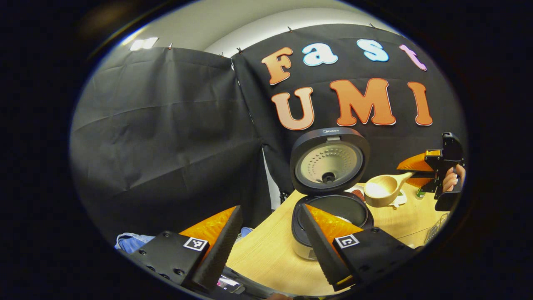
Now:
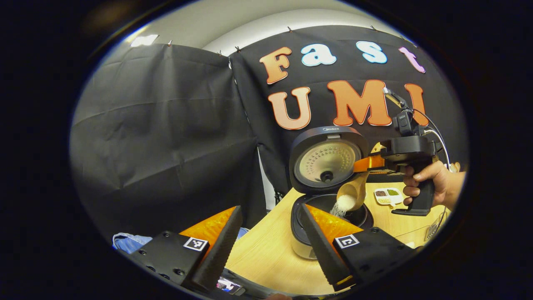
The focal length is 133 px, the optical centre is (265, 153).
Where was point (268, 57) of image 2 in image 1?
[270, 58]
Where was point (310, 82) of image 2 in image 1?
[313, 82]
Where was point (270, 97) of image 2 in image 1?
[273, 98]
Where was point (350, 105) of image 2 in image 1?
[353, 105]
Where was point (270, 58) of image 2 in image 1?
[272, 59]
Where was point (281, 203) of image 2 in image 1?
[284, 204]
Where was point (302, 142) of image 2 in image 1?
[302, 144]
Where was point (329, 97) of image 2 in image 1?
[332, 97]
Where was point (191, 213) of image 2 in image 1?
[197, 214]
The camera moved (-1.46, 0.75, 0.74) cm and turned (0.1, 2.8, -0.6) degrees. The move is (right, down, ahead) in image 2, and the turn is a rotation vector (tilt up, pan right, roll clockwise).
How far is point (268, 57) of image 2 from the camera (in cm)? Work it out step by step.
Same point in image 1: (270, 58)
Lens distortion: too large to triangulate
Estimated depth ≈ 83.0 cm
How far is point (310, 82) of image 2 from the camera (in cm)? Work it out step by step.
Same point in image 1: (313, 82)
Lens distortion: too large to triangulate
Estimated depth ≈ 71.9 cm
